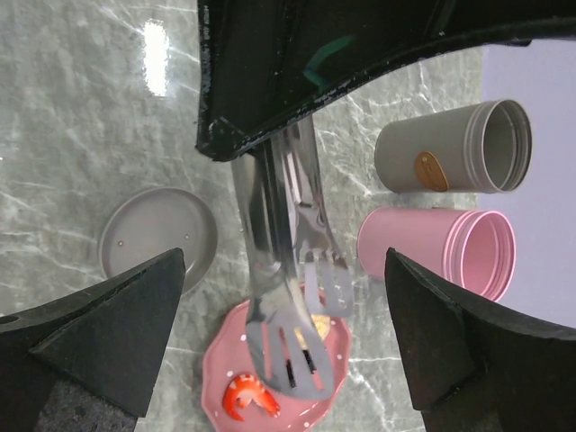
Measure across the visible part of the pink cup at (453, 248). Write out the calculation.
True span ≈ 18.7 cm
Edge pixels: (359, 230), (514, 260)
Span in the image = √((514 − 359)² + (260 − 230)²) = 158 px
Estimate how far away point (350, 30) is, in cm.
9.3
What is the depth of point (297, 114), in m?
0.109
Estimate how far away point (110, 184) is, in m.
0.326
